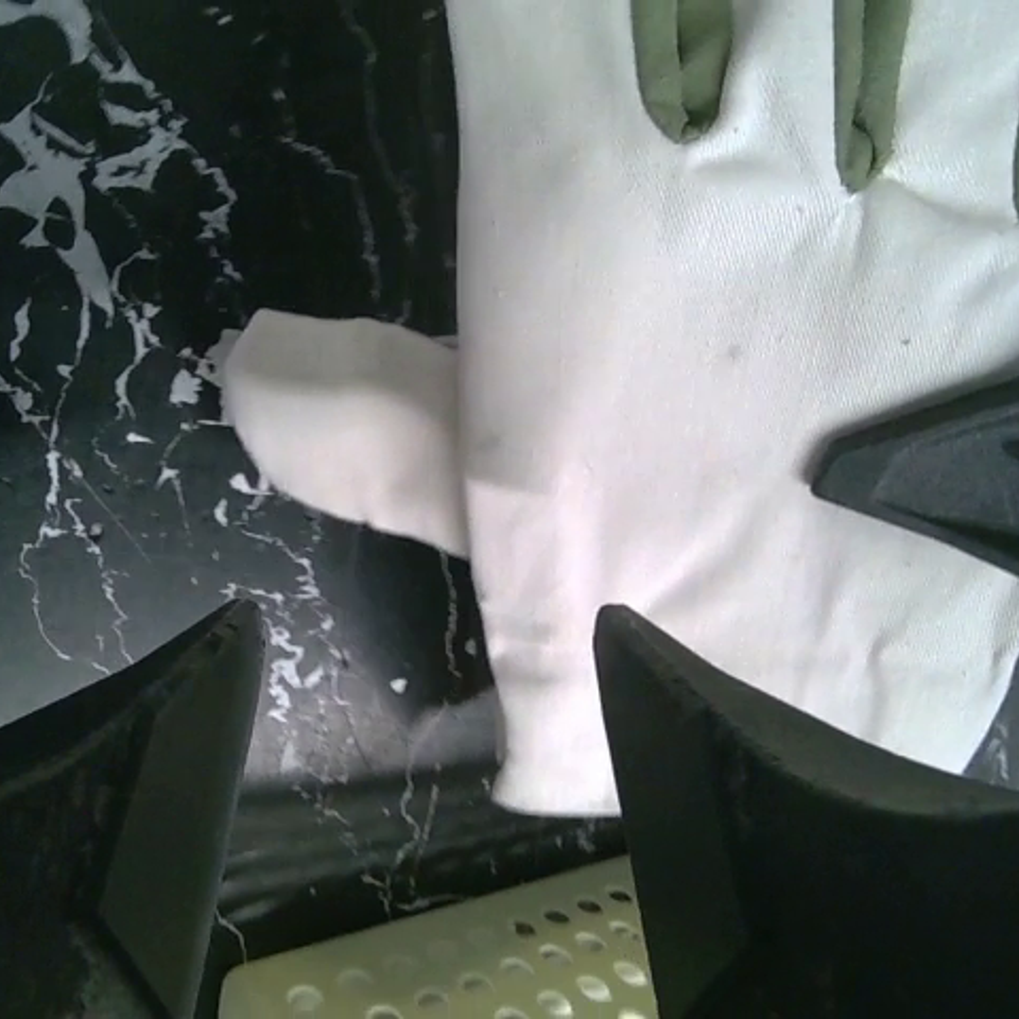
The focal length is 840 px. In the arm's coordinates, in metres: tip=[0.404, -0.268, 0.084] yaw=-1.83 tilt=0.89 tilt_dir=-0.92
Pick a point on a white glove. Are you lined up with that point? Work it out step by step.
White glove: pixel (686, 308)
Going straight down, the gripper lands at: (257, 543)
Offset right in the picture ≈ 0.047 m
Offset up in the picture ≈ 0.055 m
Picture right, in the arm's axes = (cos(yaw), sin(yaw)) = (cos(-1.83), sin(-1.83)) = (-0.256, -0.967)
Picture up, in the arm's axes = (-sin(yaw), cos(yaw)) = (0.967, -0.256)
Move = offset right * picture right + offset up * picture up = 0.047 * (-0.256, -0.967) + 0.055 * (0.967, -0.256) = (0.041, -0.060) m
Target = tip + move = (0.404, -0.268) + (0.041, -0.060) = (0.445, -0.328) m
Length of the move = sqrt(0.041^2 + (-0.060)^2) = 0.073 m
Lined up (within 0.02 m)? 0.073 >= 0.02, so no
